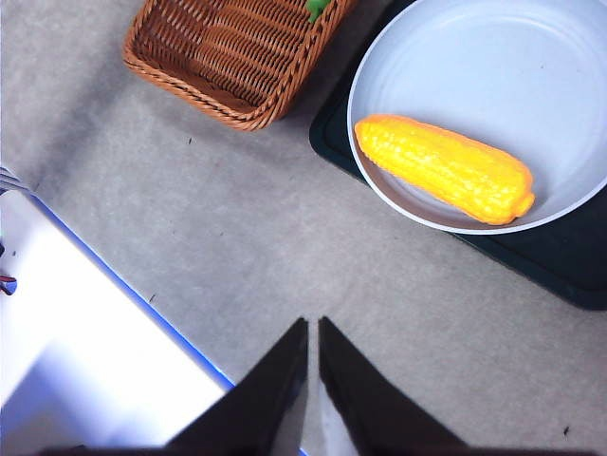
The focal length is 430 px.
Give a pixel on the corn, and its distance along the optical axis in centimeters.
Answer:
(444, 169), 29.2 centimeters

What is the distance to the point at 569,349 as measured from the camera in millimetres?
281

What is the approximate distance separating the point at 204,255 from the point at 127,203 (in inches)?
4.57

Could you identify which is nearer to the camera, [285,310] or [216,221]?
[285,310]

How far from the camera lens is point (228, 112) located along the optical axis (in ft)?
1.136

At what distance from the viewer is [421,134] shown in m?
0.306

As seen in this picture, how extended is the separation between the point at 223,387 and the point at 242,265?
10.3cm

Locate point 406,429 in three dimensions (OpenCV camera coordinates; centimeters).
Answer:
(1.5, 3.2, 6.9)

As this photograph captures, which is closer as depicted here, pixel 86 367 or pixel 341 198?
pixel 341 198

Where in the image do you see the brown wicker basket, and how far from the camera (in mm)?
(238,48), 423 mm

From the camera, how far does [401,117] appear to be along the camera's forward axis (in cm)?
32.8

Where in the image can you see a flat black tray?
(561, 256)

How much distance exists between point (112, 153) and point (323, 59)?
0.254 m

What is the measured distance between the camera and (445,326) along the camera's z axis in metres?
0.311

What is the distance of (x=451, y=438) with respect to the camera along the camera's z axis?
0.221 ft

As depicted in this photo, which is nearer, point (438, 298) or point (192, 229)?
point (438, 298)

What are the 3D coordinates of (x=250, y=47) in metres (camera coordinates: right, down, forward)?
(-0.059, -0.175, 0.418)

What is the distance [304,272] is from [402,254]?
3.25 inches

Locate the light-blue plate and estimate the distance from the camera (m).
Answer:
(475, 56), 0.341 m

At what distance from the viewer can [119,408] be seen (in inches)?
15.40

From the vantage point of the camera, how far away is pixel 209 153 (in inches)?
16.72
